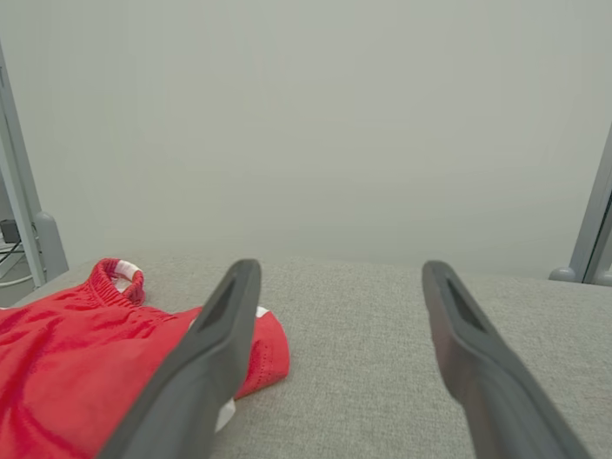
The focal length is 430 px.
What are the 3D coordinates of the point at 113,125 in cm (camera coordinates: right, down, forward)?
(-32.8, -17.8, 77.3)

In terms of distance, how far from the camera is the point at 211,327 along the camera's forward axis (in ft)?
0.272

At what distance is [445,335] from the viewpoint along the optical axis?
0.080 meters

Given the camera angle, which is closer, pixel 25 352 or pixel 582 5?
pixel 25 352

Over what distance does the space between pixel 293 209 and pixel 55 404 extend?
1.812 feet

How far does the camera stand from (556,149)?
595 millimetres

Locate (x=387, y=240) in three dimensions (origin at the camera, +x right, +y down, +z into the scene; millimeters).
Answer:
(142, 20, 725)

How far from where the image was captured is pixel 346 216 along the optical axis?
0.726 metres

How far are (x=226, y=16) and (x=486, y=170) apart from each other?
45.4 cm

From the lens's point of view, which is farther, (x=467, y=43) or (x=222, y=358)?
(x=467, y=43)

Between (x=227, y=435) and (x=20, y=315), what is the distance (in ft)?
0.561

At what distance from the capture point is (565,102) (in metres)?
0.568

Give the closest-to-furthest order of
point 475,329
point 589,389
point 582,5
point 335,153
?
1. point 475,329
2. point 589,389
3. point 582,5
4. point 335,153

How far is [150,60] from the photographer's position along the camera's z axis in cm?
70.8

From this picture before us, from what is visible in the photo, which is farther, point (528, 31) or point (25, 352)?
point (528, 31)

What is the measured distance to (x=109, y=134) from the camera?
783mm

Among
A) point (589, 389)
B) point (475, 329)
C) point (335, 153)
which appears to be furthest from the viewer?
point (335, 153)

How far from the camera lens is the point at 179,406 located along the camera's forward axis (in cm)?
6.9

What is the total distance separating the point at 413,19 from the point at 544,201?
336 mm

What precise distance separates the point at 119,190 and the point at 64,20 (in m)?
0.286

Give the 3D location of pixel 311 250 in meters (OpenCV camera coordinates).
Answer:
(0.012, 0.040, 0.769)

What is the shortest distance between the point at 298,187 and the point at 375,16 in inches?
11.24

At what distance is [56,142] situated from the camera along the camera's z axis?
0.819m
